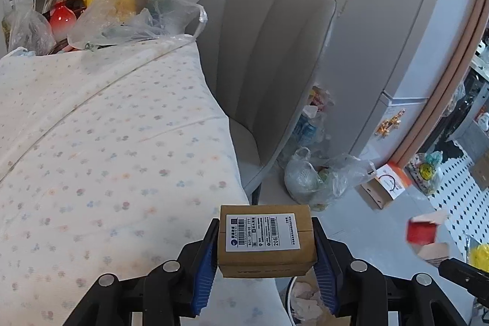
Suppose a sheet of paper hides the photo's left half. Would most of the white fridge seen at (400,26) be hidden?
(A) yes
(B) no
B
Trimming one side off the image so that the white fridge seen at (400,26) stays in, which side goes, the left or right?
(A) right
(B) left
B
